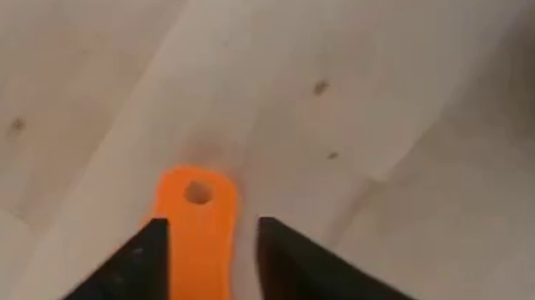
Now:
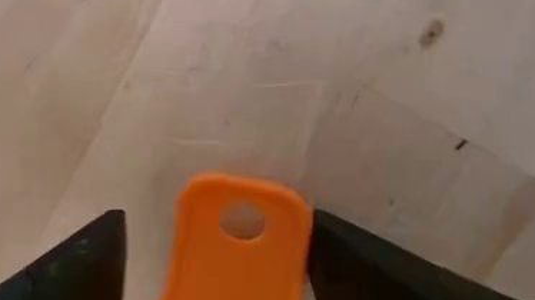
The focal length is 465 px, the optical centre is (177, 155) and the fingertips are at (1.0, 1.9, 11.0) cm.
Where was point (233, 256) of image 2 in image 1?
[192, 215]
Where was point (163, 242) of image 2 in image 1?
[148, 204]
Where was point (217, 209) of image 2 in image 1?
[183, 186]
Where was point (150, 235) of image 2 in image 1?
[140, 196]
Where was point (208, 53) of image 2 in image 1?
[185, 85]
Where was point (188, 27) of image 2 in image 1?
[174, 67]
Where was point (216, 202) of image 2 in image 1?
[183, 182]
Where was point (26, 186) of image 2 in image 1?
[58, 161]
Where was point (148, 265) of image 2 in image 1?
[134, 216]
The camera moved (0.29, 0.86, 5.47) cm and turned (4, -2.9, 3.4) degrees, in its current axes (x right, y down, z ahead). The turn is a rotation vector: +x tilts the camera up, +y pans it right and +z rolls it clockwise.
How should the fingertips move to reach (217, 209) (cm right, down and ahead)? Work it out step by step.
Match in image 1: (183, 186)
Lens distortion: small
With the camera's turn undone = (183, 186) rotated by (-4, 2.9, -3.4) degrees = (210, 218)
Parallax in y = 218 − 209 = 9 px, too small to triangulate
Depth by eye ≈ 9.5 cm
Right of the camera = (x − centre x) × depth ÷ focal length = (217 − 177) × 9.5 ÷ 465 = 0.8 cm
Down from the camera = (y − centre y) × depth ÷ focal length = (209 − 155) × 9.5 ÷ 465 = 1.1 cm
Offset = (right, down, depth) − fingertips = (0.8, 1.1, 9.5) − (1.0, 1.9, 11.0) = (-0.2, -0.8, -1.5) cm
Between the fingers? maybe
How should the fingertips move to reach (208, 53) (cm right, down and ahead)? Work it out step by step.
Match in image 1: (185, 85)
Lens distortion: small
With the camera's turn undone = (185, 85) rotated by (-4, 2.9, -3.4) degrees = (205, 117)
Parallax in y = 117 − 53 = 64 px
Pixels from centre = 117 − 155 = -38 px
Depth = (focal length × move down − pixels from centre × move ahead) ÷ parallax = (465 × 0.86 − (-38) × 5.47) ÷ 64 = (399.9 − (-207.86)) ÷ 64 = 607.76 ÷ 64 = 9.5 cm
Right of the camera = (x − centre x) × depth ÷ focal length = (208 − 177) × 9.5 ÷ 465 = 0.6 cm
Down from the camera = (y − centre y) × depth ÷ focal length = (53 − 155) × 9.5 ÷ 465 = -2.1 cm
Offset = (right, down, depth) − fingertips = (0.6, -2.1, 9.5) − (1.0, 1.9, 11.0) = (-0.4, -4.0, -1.5) cm
Between the fingers? no
